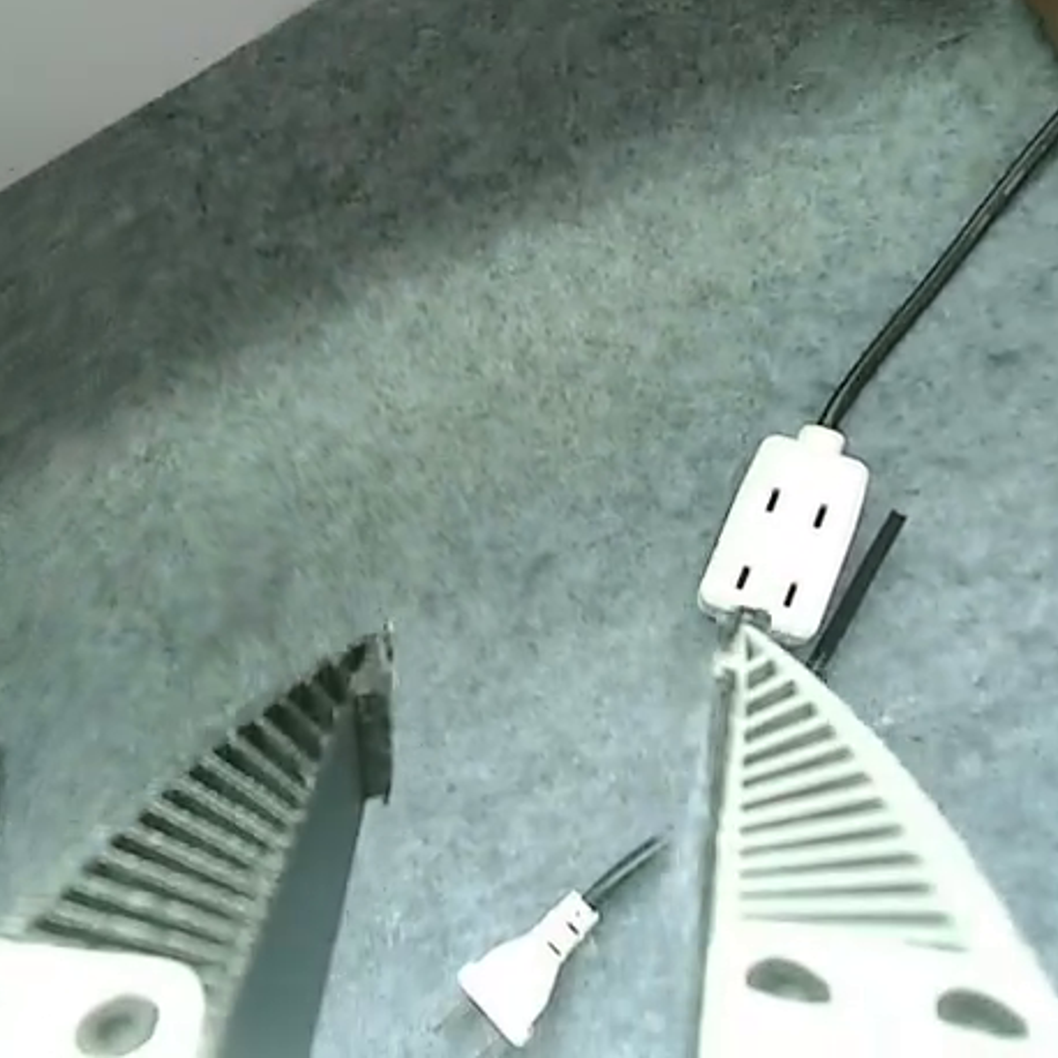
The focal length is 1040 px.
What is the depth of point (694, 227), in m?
0.303
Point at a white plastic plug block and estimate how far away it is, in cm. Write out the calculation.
Location: (786, 537)
Endpoints: (758, 611), (826, 431)
Apparent size = √((826 - 758)² + (611 - 431)²) = 192 px
Real size ≈ 5.2 cm
Depth = focal length × real size / apparent size = 1040 × 5.2 / 192 = 28.2 cm
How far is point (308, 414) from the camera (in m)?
0.325
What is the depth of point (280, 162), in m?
0.343
